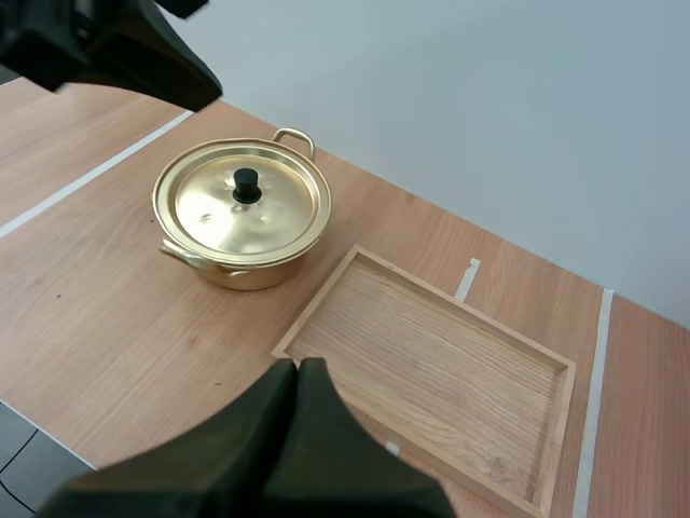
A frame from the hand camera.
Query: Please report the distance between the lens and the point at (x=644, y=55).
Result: 0.350 m
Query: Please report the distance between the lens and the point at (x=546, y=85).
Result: 0.402 m
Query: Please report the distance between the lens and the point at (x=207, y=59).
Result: 0.589 m
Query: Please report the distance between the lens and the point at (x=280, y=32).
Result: 0.504 m
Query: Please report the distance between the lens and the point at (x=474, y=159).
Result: 0.491 m
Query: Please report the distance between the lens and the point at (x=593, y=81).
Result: 0.380 m
